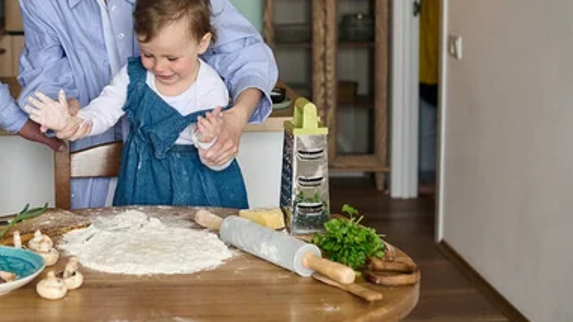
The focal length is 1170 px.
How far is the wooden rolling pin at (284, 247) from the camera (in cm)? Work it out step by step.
Opposite edges: (195, 212), (355, 280)
Real size ≈ 30.0 cm
Size in pixels = sqrt((355 - 195)^2 + (280 - 212)^2) = 174 px
Distance from the camera = focal length * real size / size in pixels = 1170 * 30.0 / 174 = 201.7 cm
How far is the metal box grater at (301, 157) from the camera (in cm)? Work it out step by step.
Opposite edges: (304, 98), (304, 235)
Real size ≈ 25.8 cm
Size in pixels = 235 - 98 = 137 px
Distance from the camera = focal length * real size / size in pixels = 1170 * 25.8 / 137 = 220.3 cm
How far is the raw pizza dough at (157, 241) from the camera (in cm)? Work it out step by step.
Opposite edges: (60, 239), (234, 251)
Real size ≈ 32.0 cm
Size in pixels = sqrt((234 - 60)^2 + (251 - 239)^2) = 174 px
Distance from the camera = focal length * real size / size in pixels = 1170 * 32.0 / 174 = 215.2 cm
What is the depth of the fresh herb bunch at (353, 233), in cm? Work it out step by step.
Opposite edges: (341, 209), (384, 255)
Real size ≈ 10.9 cm
Size in pixels = sqrt((384 - 341)^2 + (255 - 209)^2) = 63 px
Distance from the camera = focal length * real size / size in pixels = 1170 * 10.9 / 63 = 202.4 cm
